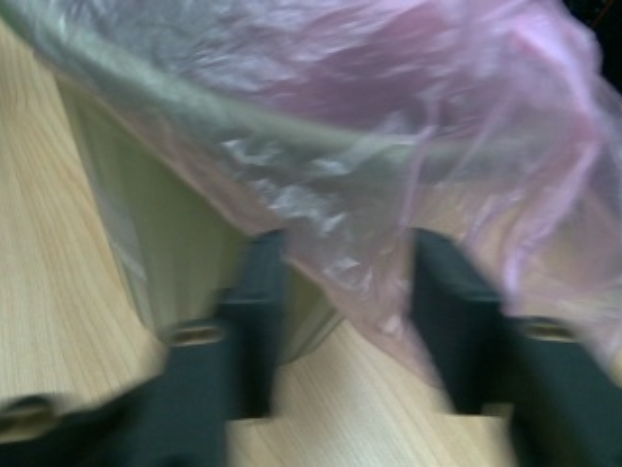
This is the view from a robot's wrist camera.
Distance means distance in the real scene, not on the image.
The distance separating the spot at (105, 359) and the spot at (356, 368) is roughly 153 millimeters.
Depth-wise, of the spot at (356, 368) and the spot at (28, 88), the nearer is the spot at (356, 368).
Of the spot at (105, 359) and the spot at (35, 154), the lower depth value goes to the spot at (105, 359).
